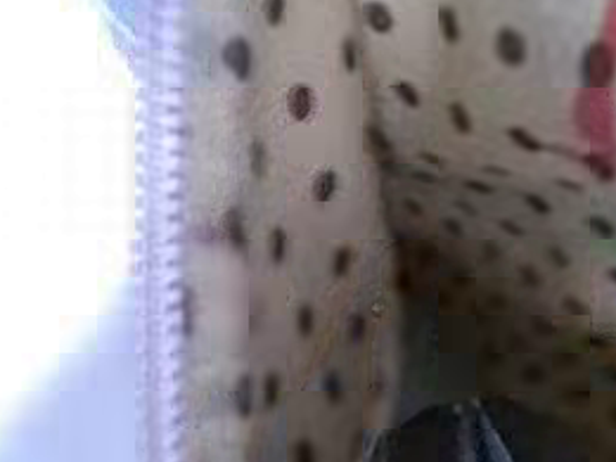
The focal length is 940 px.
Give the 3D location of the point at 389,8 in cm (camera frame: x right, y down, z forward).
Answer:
(0.7, -1.9, 8.3)

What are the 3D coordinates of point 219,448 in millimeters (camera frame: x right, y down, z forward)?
(-6, 16, 68)

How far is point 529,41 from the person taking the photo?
7.4 centimetres

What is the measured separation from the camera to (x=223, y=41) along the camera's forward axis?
2.73 inches

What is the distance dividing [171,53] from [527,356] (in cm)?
6.2

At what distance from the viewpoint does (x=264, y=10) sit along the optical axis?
0.072 meters

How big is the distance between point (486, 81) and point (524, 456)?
1.25 inches

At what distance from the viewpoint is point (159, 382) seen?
6.4 cm

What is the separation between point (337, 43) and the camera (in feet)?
0.271

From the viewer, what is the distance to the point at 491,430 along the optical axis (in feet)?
0.266

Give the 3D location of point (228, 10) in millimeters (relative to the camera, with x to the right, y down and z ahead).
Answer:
(-5, -15, 69)

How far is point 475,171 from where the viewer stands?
9.1cm

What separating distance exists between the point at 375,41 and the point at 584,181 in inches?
0.87

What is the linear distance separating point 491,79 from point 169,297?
0.034 m

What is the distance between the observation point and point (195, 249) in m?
0.066

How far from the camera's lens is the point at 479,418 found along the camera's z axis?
0.278 ft
